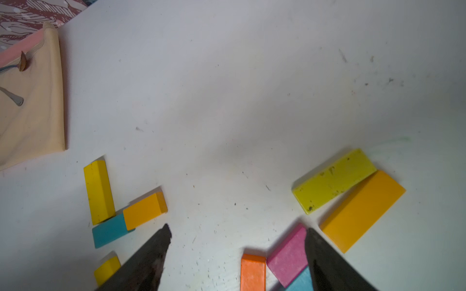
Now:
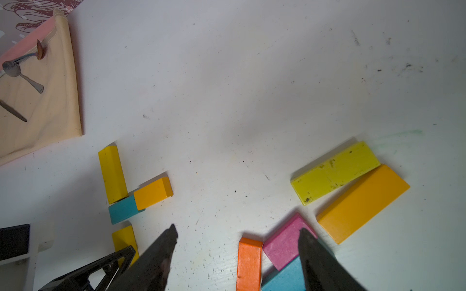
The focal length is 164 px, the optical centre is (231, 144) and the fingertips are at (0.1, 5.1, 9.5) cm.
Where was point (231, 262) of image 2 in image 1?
[232, 283]
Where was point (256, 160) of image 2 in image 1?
[256, 170]
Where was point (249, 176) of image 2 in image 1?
[249, 188]
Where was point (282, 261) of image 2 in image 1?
[288, 276]
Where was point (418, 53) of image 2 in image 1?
[398, 70]
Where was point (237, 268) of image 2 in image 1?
[240, 288]
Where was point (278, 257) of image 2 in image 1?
[284, 273]
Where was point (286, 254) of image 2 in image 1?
[292, 268]
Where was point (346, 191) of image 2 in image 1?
[347, 198]
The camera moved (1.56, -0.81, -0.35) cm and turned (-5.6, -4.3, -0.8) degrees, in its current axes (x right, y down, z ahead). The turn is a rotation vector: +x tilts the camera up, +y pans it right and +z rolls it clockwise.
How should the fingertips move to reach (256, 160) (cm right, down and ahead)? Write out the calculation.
Match in image 1: (256, 170)
Lens distortion: small
With the camera's turn undone = (256, 170) rotated by (5.6, 4.3, 0.8) degrees = (268, 154)
Shift in x = 268 - 256 = 12 px
Pixels from centre = 268 - 231 = 37 px
Depth = (focal length · move right - pixels from centre · move ahead) / shift = (164 · 1.56 - 37 · (-0.35)) / 12 = (255.84 - (-12.95)) / 12 = 268.79 / 12 = 22.4 cm
Right of the camera ≈ 3.4 cm
Down from the camera ≈ 2.0 cm
From the fingertips = (right, down, depth) - fingertips = (3.4, 2.0, 22.4) - (0.1, 5.1, 9.5) = (3.3, -3.1, 12.9) cm
Is that point where the fingertips would close? no
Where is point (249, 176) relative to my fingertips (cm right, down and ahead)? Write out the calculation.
Match in image 1: (249, 188)
Lens distortion: small
With the camera's turn undone = (249, 188) rotated by (5.6, 4.3, 0.8) degrees = (261, 172)
Shift in x = 261 - 249 = 12 px
Pixels from centre = 261 - 231 = 30 px
Depth = (focal length · move right - pixels from centre · move ahead) / shift = (164 · 1.56 - 30 · (-0.35)) / 12 = (255.84 - (-10.5)) / 12 = 266.34 / 12 = 22.2 cm
Right of the camera ≈ 2.4 cm
Down from the camera ≈ 4.1 cm
From the fingertips = (right, down, depth) - fingertips = (2.4, 4.1, 22.2) - (0.1, 5.1, 9.5) = (2.3, -1.0, 12.7) cm
Is that point where the fingertips would close? no
